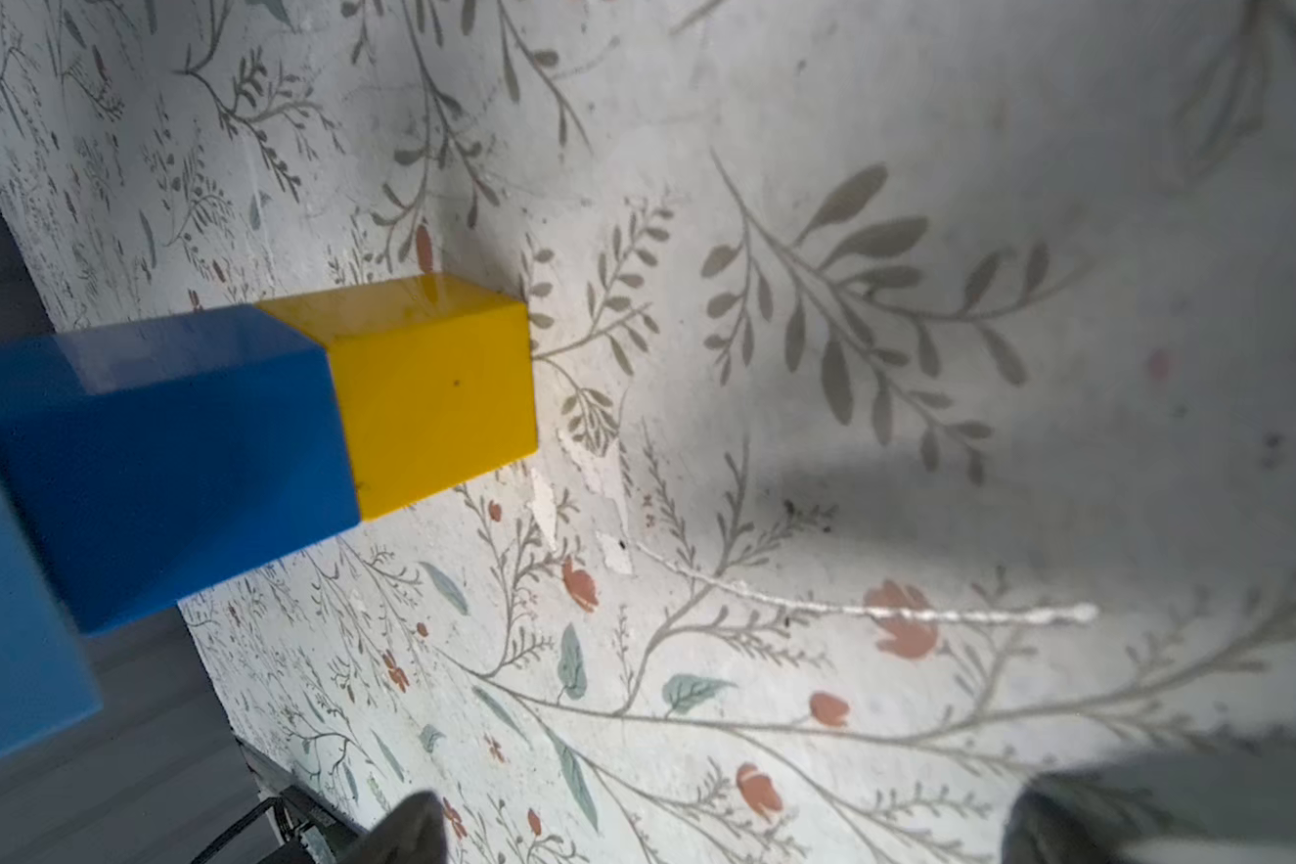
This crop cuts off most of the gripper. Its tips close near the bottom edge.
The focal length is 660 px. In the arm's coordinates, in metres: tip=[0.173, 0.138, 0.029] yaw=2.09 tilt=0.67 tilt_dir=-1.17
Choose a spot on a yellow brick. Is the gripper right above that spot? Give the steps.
Yellow brick: at (424, 341)
Where the gripper would land: (830, 720)
Error right in the picture ≈ -0.074 m
Error up in the picture ≈ 0.055 m
Picture right, in the arm's axes = (cos(yaw), sin(yaw)) = (cos(2.09), sin(2.09)) = (-0.496, 0.868)
Picture up, in the arm's axes = (-sin(yaw), cos(yaw)) = (-0.868, -0.496)
Move = error right * picture right + error up * picture up = -0.074 * (-0.496, 0.868) + 0.055 * (-0.868, -0.496) = (-0.011, -0.092) m
Target = tip + move = (0.173, 0.138) + (-0.011, -0.092) = (0.162, 0.046) m
Length of the move = sqrt((-0.011)^2 + (-0.092)^2) = 0.093 m
Lined up (within 0.02 m)? 0.093 >= 0.02, so no
